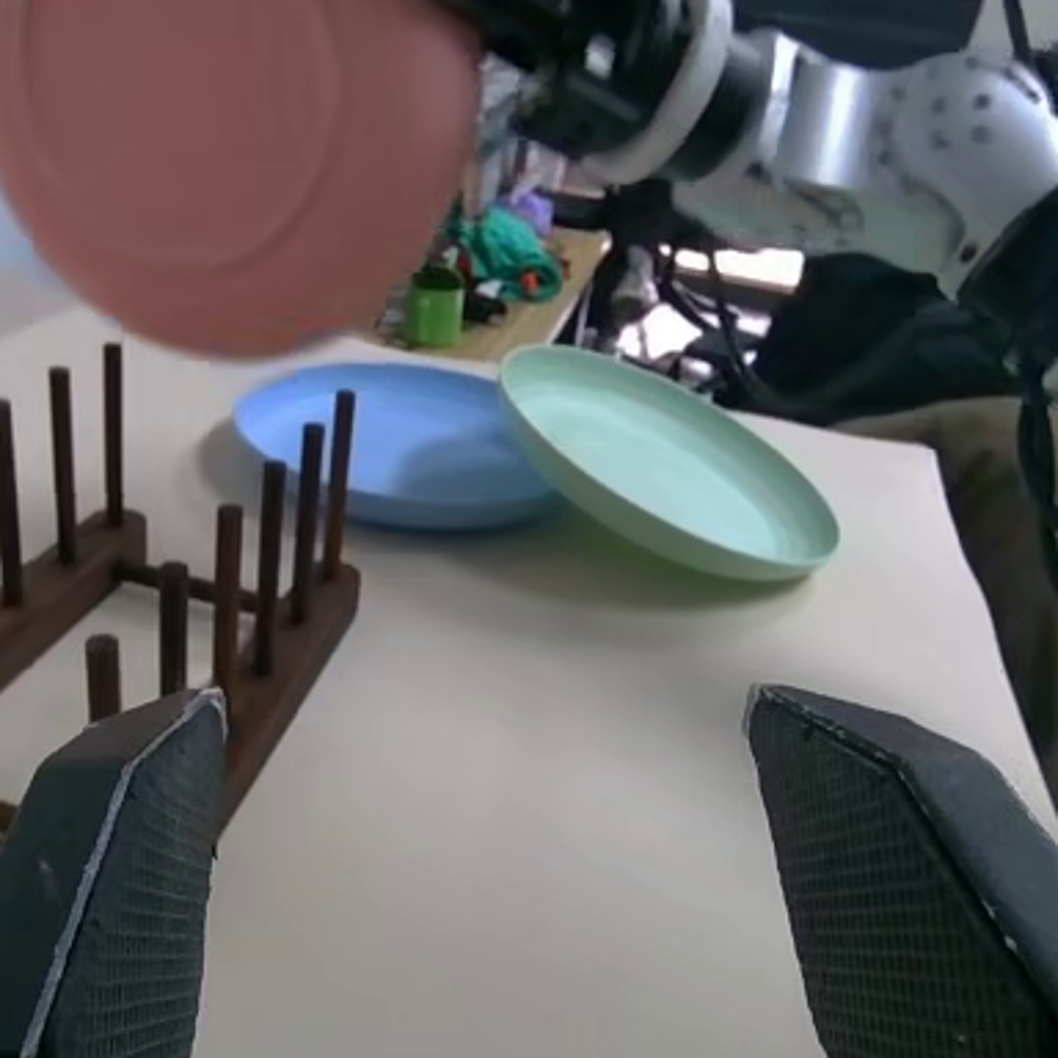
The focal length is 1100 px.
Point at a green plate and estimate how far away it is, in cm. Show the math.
Pixel: (651, 458)
Opposite edges: (503, 381), (829, 555)
Span in pixels = sqrt((829 - 503)**2 + (555 - 381)**2) = 370 px
True span ~ 19.2 cm
Distance from the camera = focal length * true span / span in pixels = 1100 * 19.2 / 370 = 57.1 cm
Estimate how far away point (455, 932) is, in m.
0.31
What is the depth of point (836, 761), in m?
0.09
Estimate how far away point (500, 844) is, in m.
0.34
